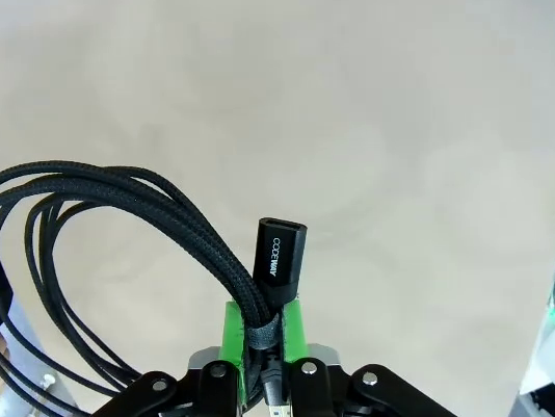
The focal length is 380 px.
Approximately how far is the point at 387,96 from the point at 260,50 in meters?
0.10

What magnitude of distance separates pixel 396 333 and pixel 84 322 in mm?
322

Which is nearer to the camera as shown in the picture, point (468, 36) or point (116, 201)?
point (116, 201)

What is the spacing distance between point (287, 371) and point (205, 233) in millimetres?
54

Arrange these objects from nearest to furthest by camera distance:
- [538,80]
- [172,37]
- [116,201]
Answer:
1. [116,201]
2. [172,37]
3. [538,80]

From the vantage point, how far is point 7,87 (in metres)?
0.25

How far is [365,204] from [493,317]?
0.22 meters

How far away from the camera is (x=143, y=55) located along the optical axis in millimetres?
260

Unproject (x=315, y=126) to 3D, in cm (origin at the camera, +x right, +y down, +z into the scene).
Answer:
(3.0, -6.4, 28.8)

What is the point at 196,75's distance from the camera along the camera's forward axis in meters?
0.27

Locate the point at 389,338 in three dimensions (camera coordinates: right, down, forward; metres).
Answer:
(0.118, 0.134, 0.366)

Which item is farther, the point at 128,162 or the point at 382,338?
the point at 382,338

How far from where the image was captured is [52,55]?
25.0cm

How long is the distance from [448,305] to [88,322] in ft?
1.22

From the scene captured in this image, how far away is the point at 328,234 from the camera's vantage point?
32.1cm

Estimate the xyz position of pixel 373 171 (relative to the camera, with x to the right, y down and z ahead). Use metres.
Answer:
(0.079, -0.031, 0.304)

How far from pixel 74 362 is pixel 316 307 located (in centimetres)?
27.5

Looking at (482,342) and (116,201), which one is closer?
(116,201)

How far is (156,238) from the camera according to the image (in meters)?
0.31

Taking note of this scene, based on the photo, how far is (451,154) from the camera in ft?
0.99

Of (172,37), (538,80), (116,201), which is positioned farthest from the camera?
(538,80)

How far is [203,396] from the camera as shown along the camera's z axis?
92mm

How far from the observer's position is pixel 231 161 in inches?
11.56
